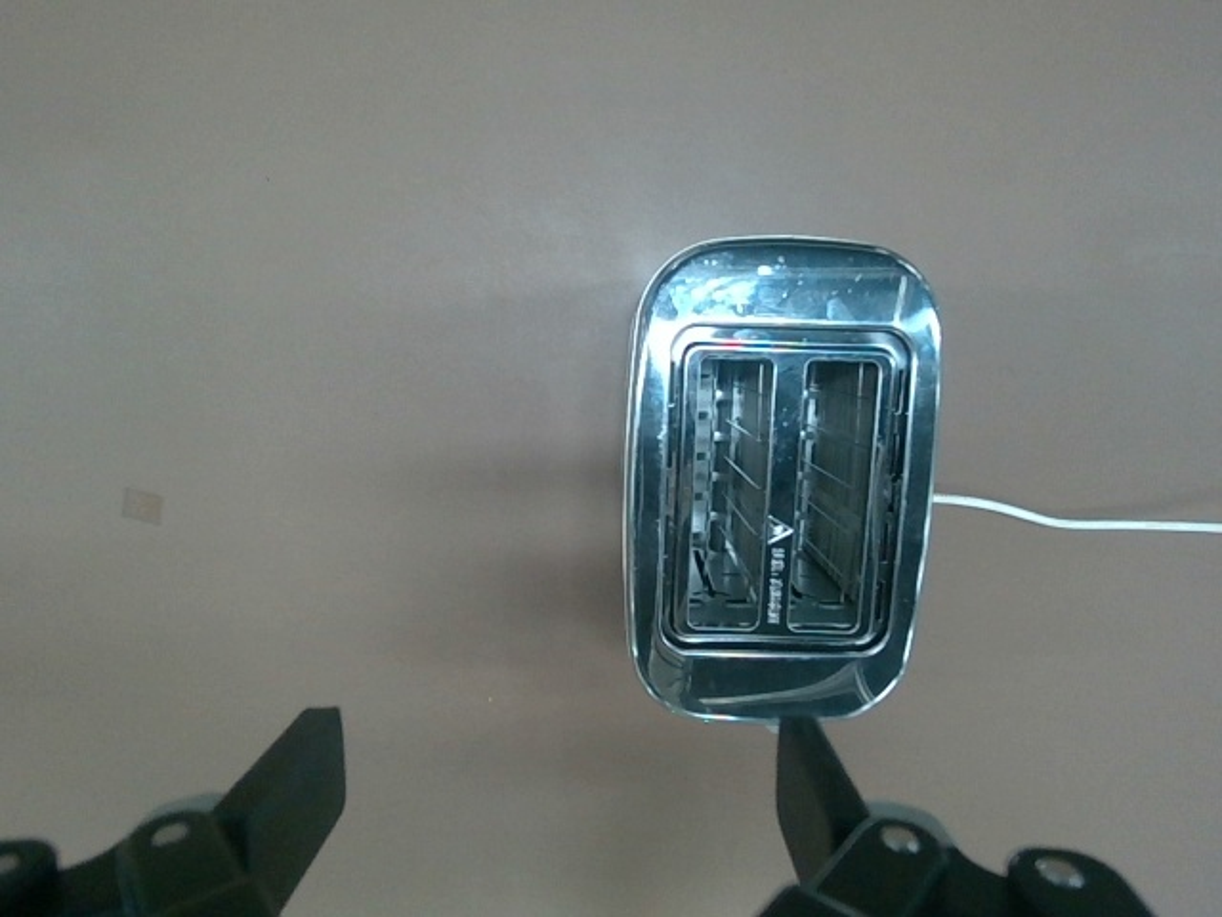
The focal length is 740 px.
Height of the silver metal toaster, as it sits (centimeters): 18.4
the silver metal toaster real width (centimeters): 15.3
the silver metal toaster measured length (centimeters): 24.7
